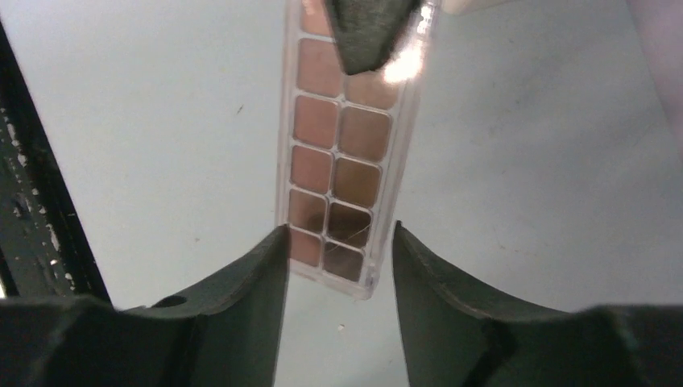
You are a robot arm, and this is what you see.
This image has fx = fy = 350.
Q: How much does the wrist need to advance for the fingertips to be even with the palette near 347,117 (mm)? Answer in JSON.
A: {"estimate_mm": 25}
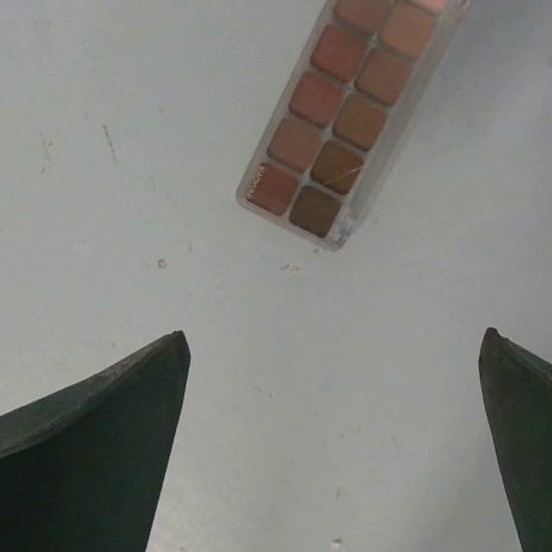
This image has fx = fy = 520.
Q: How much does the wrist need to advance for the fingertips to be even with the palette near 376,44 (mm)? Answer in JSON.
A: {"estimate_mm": 136}
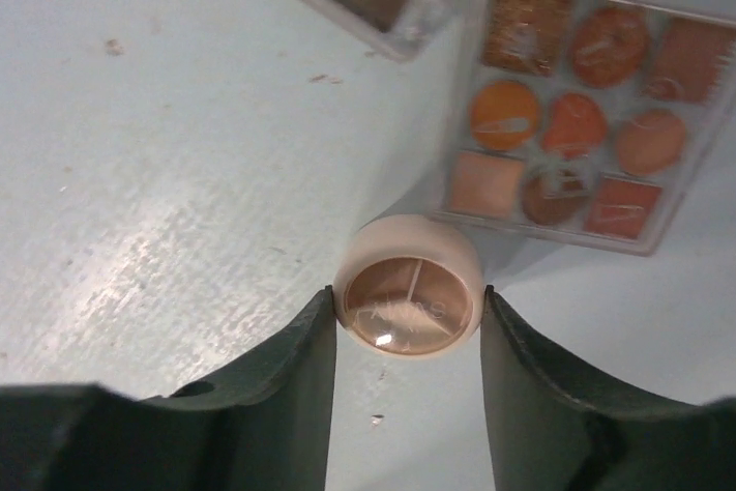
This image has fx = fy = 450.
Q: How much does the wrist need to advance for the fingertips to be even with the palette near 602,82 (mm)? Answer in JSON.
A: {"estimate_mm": 24}
